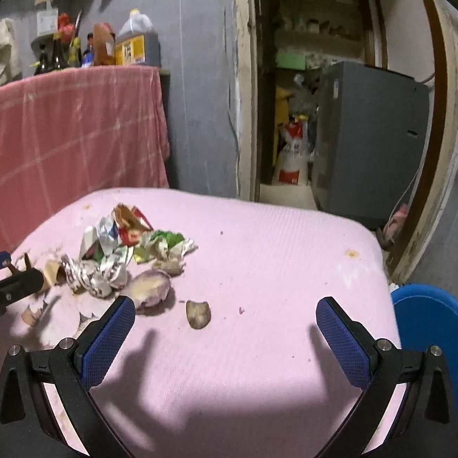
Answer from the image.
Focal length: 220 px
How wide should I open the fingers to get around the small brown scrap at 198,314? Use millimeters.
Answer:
Roughly 17 millimeters.
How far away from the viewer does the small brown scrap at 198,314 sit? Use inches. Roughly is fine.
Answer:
5 inches, roughly.
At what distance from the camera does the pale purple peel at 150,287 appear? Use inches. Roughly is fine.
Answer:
The camera is 6 inches from the pale purple peel at 150,287.
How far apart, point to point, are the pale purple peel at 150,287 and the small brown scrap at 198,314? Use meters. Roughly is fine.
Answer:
Just about 0.04 meters.
